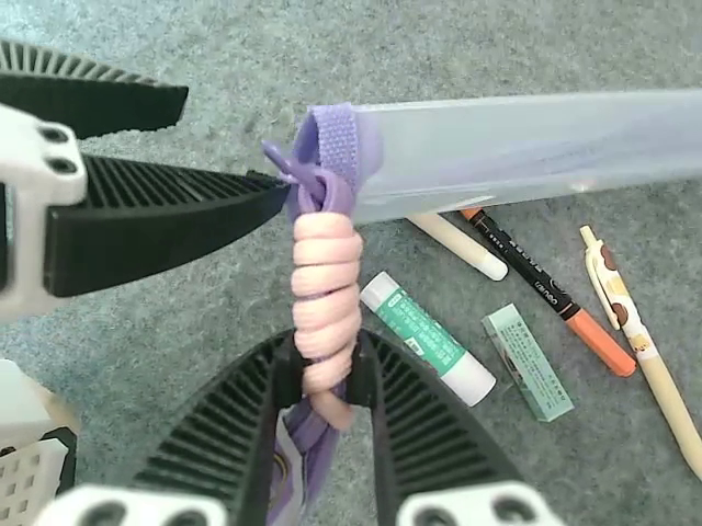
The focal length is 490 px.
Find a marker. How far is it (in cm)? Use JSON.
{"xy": [548, 289], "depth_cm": 26.6}
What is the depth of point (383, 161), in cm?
14.8
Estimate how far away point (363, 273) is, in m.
0.27
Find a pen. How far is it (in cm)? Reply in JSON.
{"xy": [642, 351], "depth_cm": 25.8}
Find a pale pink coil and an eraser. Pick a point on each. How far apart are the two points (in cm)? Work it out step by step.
Pale pink coil: at (326, 297), depth: about 12.4 cm
Eraser: at (527, 363), depth: about 24.6 cm
Offset across the image: about 10.0 cm
Depth offset = 24.6 - 12.4 = 12.2 cm
Total distance = sqrt(offset across the image^2 + depth offset^2) = sqrt(10.0^2 + 12.2^2) = 15.8 cm
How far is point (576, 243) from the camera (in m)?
0.28
